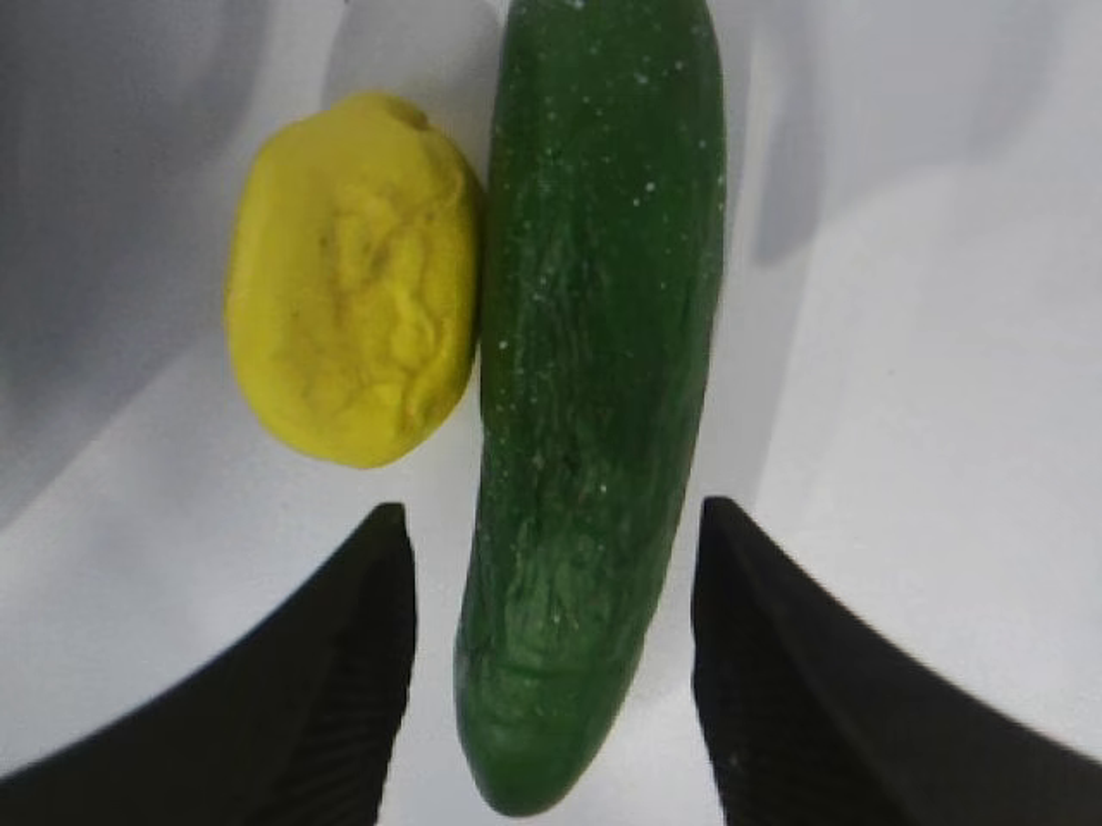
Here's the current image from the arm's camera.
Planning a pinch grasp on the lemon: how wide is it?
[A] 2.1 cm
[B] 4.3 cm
B

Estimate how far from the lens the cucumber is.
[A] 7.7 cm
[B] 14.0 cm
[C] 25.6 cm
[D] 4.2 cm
B

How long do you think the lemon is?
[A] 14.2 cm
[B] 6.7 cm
B

